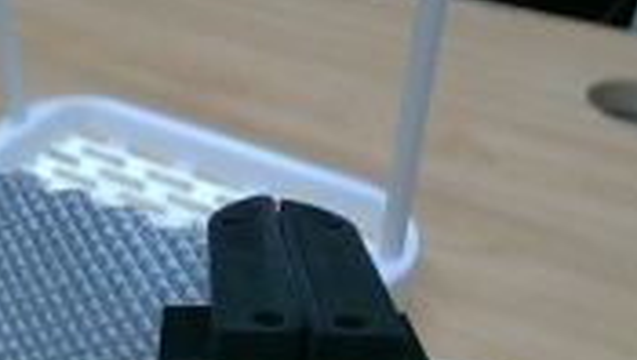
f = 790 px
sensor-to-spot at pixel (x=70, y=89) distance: 381mm.
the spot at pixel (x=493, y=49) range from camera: 445mm.
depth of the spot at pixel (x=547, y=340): 260mm.
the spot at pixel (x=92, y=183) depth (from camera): 293mm.
